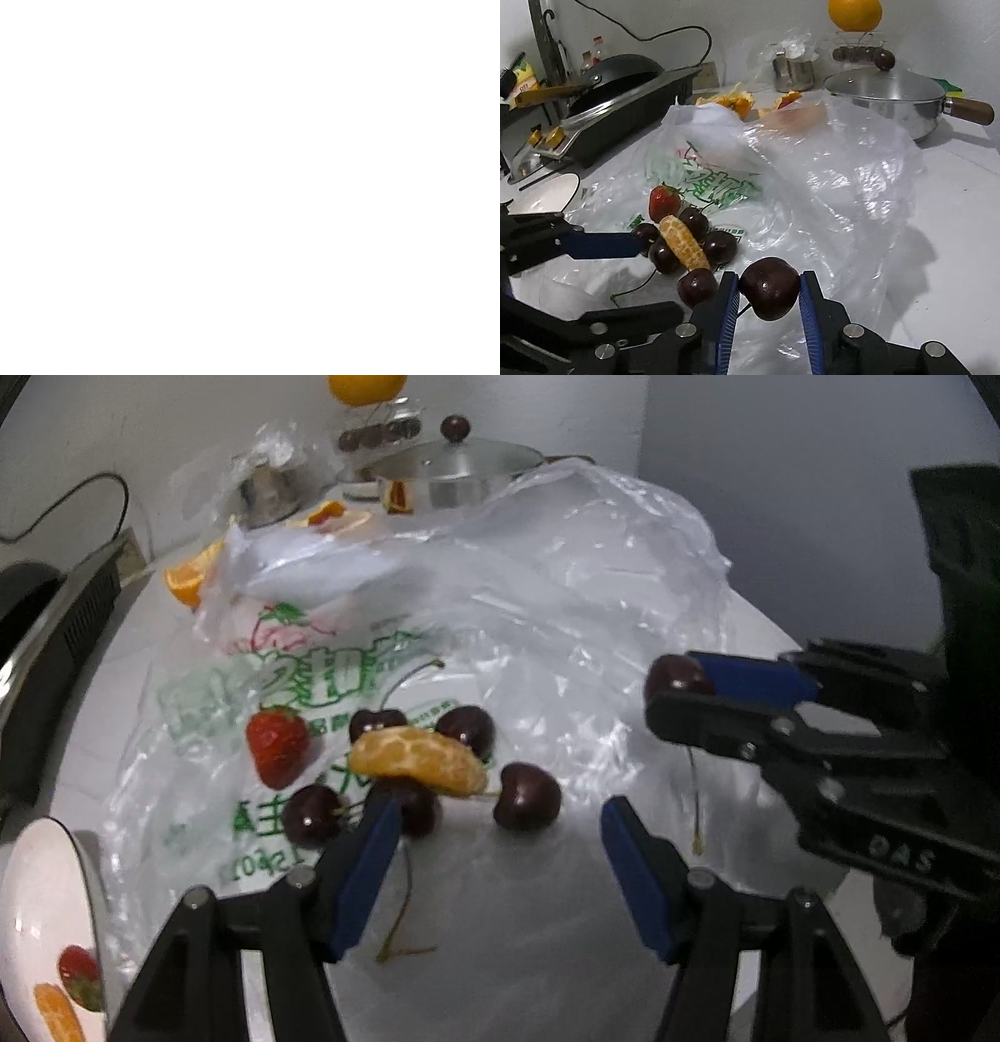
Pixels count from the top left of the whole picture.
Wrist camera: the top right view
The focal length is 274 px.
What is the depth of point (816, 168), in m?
0.166
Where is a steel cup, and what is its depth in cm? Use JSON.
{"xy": [793, 73], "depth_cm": 50.7}
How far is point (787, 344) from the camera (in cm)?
14.1
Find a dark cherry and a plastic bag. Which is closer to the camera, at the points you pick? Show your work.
Dark cherry: pixel (771, 293), depth ≈ 11.0 cm
Plastic bag: pixel (816, 183), depth ≈ 16.6 cm
Comparison: 11.0 < 16.6
Closer: dark cherry
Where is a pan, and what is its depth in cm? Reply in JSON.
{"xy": [615, 91], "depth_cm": 49.7}
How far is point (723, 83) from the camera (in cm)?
70.4
